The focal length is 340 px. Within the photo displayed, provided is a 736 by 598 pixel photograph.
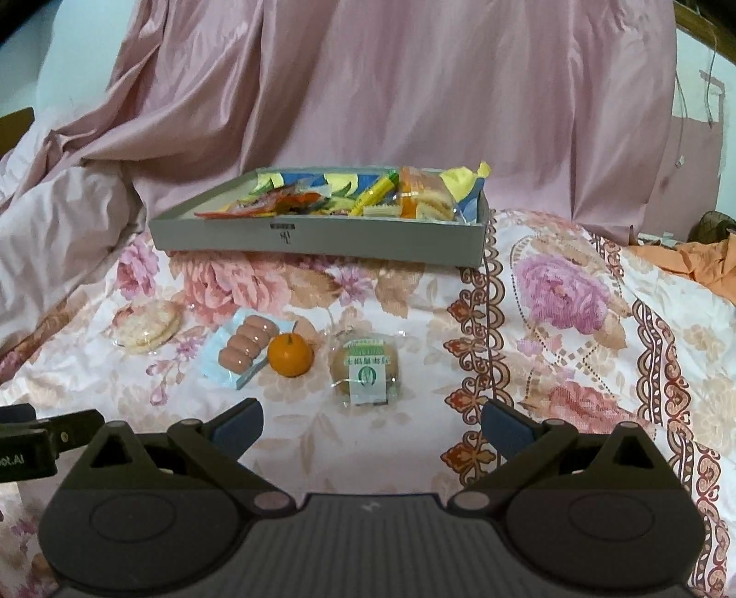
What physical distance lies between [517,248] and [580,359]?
4.70 inches

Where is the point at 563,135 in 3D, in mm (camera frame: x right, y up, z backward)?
(365, 350, -505)

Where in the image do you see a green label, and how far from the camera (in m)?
[366, 368], 0.246 m

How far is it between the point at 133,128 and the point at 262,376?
0.43 meters

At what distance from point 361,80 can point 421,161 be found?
0.621 ft

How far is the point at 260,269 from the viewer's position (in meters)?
0.33

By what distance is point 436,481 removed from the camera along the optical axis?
7.66 inches

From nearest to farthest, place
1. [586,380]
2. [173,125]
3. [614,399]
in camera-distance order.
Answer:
1. [614,399]
2. [586,380]
3. [173,125]

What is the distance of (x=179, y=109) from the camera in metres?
0.38

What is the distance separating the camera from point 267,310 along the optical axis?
33.4 cm

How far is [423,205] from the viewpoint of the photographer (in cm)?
26.5

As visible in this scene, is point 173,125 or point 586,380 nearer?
point 586,380

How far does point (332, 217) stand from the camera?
261mm

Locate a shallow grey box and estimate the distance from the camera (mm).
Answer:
[322,237], 276 mm

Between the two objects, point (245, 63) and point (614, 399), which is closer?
point (614, 399)

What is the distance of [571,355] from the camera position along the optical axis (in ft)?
0.85

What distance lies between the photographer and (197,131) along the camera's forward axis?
0.42 meters

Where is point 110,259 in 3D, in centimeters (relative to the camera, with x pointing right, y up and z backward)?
(-43.0, 9.9, -43.0)

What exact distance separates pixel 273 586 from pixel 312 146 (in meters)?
0.66
